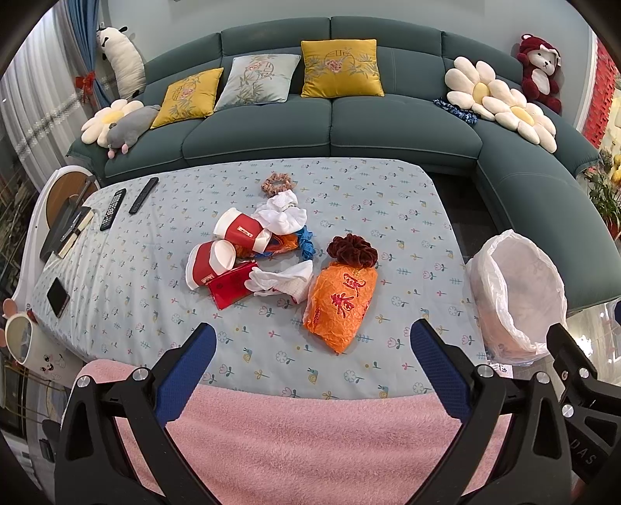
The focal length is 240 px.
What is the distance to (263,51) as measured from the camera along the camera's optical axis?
106.1 cm

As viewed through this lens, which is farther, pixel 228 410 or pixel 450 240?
pixel 450 240

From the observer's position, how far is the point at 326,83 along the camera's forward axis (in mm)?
1012

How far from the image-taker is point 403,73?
3.350ft

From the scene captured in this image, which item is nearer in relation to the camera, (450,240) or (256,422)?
(256,422)

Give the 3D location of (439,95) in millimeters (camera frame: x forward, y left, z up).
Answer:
(1039, -756, 929)

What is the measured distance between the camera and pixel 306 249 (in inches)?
15.65

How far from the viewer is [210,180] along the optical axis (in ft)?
1.900

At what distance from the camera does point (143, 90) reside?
121.5 centimetres

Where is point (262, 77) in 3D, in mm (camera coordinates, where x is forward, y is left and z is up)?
(980, 251, 909)

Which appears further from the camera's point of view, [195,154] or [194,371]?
[195,154]

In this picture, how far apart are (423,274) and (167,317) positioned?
1.447 ft

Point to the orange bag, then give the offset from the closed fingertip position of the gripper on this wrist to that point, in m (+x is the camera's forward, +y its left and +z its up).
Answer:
(342,303), offset (0.189, -0.042, -0.035)

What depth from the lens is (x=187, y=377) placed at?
0.078 metres

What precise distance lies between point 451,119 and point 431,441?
119.3cm

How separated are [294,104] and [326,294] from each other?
3.341 feet

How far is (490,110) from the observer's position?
0.887m

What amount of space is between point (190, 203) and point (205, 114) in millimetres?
894
